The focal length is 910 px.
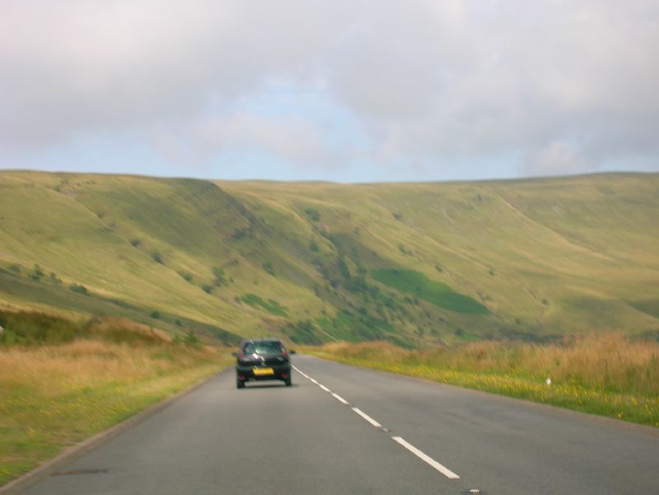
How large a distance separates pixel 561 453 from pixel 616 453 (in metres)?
0.79

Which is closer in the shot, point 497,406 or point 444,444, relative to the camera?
point 444,444

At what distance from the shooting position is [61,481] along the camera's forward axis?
463 inches

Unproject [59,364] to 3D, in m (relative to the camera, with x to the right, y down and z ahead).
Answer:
(-9.48, 4.10, 32.04)

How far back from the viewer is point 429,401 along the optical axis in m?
23.9

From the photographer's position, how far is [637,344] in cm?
2942

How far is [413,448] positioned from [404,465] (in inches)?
72.5

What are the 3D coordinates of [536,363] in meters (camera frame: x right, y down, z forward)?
(7.14, 4.01, 31.53)

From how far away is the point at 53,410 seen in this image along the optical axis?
65.5 ft

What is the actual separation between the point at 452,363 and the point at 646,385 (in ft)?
57.9

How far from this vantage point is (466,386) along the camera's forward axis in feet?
96.2

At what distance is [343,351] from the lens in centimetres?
7962

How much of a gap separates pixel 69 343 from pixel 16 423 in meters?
36.2

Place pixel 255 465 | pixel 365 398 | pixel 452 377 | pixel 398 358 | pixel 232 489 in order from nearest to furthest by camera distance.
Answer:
pixel 232 489 → pixel 255 465 → pixel 365 398 → pixel 452 377 → pixel 398 358

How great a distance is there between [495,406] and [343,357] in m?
53.4

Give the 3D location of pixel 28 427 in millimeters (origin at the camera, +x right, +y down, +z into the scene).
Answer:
(-5582, 3336, 16940)

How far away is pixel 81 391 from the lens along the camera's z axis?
83.7 ft

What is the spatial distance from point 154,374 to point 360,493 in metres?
28.3

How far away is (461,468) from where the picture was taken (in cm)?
1221

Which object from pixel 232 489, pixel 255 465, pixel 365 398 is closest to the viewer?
pixel 232 489

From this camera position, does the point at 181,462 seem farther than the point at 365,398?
No

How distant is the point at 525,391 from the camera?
81.4 ft

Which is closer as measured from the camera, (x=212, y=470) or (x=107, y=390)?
(x=212, y=470)
